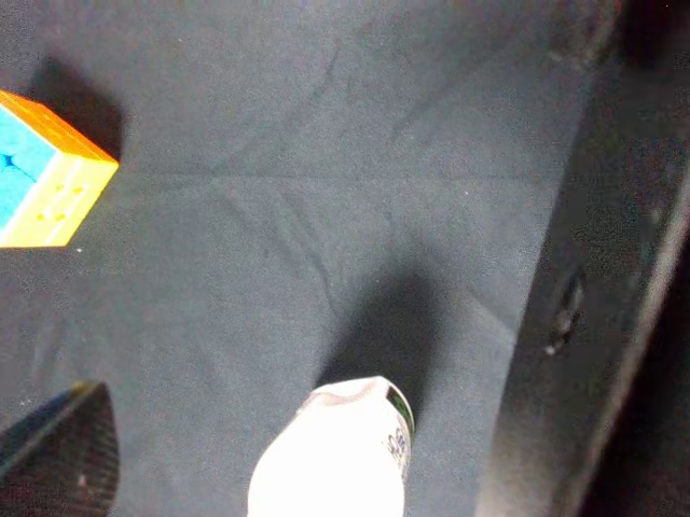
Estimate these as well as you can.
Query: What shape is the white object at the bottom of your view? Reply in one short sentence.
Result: It is rounded and roughly cylindrical, narrowing towards its far end.
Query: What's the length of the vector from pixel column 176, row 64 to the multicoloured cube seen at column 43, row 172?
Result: ~9.3 centimeters
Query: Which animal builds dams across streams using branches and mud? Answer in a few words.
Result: The beaver
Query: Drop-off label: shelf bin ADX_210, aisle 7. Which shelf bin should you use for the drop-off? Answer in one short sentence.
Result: The drop-off goes in shelf bin ADX_210.
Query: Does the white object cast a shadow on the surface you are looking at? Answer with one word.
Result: Yes
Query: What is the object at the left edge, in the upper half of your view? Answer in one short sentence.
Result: It is a puzzle cube with blue, orange and yellow faces.
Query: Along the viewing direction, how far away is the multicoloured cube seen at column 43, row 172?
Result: ~30.3 centimeters
